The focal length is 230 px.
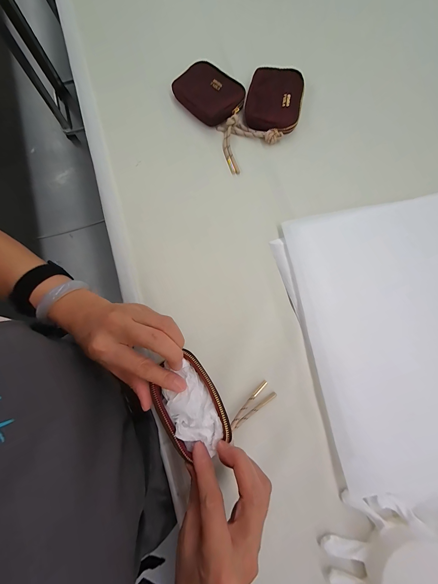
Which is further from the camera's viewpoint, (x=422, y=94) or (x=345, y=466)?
(x=422, y=94)

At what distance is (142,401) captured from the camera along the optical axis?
0.773 feet

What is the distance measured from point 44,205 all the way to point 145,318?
1.636 meters

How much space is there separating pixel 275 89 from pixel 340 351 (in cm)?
42.3

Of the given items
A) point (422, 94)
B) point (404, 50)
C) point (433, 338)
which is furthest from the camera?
point (422, 94)

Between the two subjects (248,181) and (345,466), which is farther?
(248,181)

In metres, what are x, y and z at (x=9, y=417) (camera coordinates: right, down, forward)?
(-0.124, 0.074, 0.138)

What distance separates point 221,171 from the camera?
0.373 metres

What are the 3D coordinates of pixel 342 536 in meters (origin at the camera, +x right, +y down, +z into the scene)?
(0.144, 0.286, 0.274)

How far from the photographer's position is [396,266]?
0.351m

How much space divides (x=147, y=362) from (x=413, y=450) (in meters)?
0.346

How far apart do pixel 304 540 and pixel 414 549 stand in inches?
4.41

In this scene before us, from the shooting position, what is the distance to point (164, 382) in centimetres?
22.9

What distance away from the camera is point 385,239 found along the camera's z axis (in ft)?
1.145

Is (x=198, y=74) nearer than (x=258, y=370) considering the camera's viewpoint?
No

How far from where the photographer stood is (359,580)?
0.861 ft

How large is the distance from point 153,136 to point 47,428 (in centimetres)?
44.2

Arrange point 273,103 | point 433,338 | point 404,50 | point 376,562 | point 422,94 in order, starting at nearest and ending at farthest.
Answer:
1. point 376,562
2. point 433,338
3. point 273,103
4. point 404,50
5. point 422,94

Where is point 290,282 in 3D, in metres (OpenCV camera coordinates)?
(0.100, -0.014, 0.326)

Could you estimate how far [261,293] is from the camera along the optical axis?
0.354 m

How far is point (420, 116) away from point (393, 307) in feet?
2.398

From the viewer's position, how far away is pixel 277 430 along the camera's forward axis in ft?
0.965

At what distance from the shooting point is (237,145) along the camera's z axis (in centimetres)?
37.4
